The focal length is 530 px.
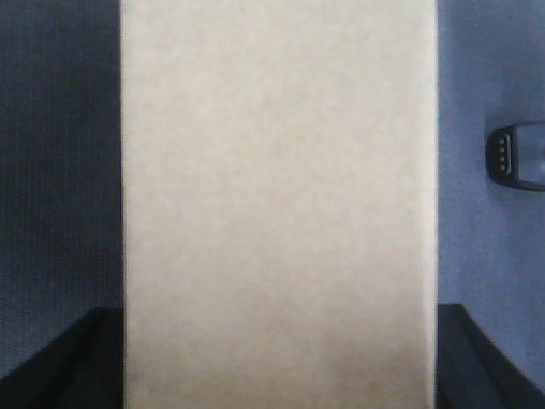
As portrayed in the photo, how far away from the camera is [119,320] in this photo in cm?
9.7

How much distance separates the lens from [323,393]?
0.259 ft

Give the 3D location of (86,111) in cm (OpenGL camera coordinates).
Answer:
(-9.1, 4.6, -25.6)

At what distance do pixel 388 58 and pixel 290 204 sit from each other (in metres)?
0.027

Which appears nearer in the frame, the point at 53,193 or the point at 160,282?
the point at 160,282

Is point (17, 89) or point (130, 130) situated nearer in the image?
point (130, 130)

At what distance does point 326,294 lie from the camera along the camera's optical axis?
0.079m

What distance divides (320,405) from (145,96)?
0.054 meters

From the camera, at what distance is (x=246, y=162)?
0.081 metres

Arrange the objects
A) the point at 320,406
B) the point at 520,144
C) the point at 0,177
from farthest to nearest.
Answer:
the point at 520,144 > the point at 0,177 > the point at 320,406

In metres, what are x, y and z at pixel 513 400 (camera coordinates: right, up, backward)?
(0.033, -0.027, -0.074)

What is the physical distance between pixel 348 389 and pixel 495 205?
0.353 m

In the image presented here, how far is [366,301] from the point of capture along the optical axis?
7.9 centimetres

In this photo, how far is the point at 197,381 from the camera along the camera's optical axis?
8.0cm

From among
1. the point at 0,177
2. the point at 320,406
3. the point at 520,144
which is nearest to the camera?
the point at 320,406

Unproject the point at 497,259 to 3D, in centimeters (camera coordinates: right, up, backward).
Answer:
(16.7, -4.1, -39.3)

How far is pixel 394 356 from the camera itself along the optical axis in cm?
7.9

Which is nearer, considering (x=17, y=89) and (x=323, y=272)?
(x=323, y=272)

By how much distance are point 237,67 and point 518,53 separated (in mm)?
404

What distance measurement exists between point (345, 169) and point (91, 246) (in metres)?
0.201

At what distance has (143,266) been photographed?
8.2 centimetres

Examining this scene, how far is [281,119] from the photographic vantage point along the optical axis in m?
0.081

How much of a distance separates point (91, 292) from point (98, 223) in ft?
0.108
